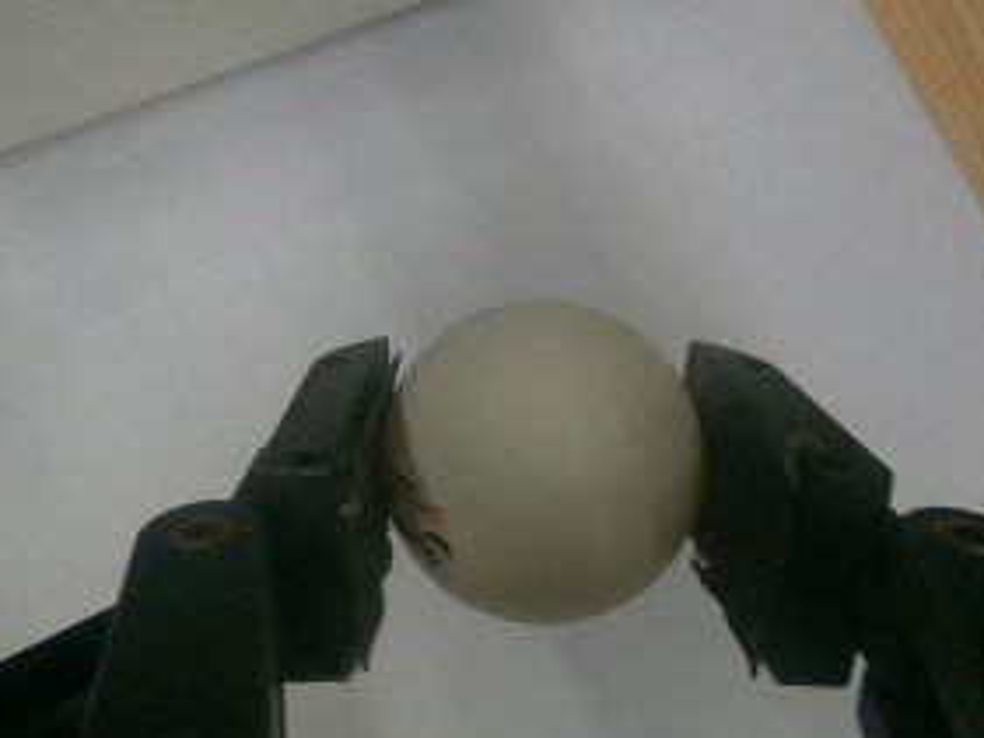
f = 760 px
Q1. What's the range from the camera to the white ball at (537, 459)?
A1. 0.084 meters

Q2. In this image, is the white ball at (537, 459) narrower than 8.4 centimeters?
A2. yes

